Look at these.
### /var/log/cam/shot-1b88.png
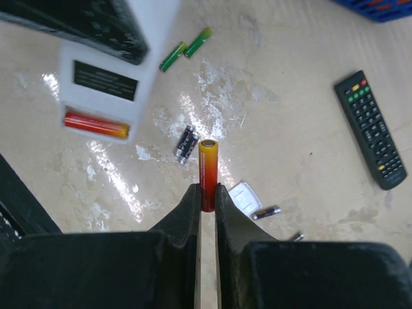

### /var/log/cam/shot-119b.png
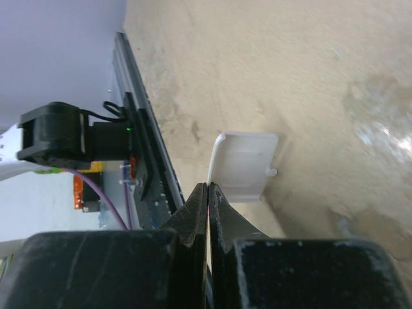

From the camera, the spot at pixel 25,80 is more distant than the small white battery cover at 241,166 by 16.8 inches.
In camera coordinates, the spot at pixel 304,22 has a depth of 5.0 inches.
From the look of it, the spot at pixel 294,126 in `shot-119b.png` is 5.3 inches from the camera.
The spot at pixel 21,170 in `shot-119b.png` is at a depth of 14.3 inches.
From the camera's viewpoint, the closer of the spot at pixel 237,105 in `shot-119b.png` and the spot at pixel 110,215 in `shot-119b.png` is the spot at pixel 237,105 in `shot-119b.png`.
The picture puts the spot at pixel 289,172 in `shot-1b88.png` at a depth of 14.7 inches.
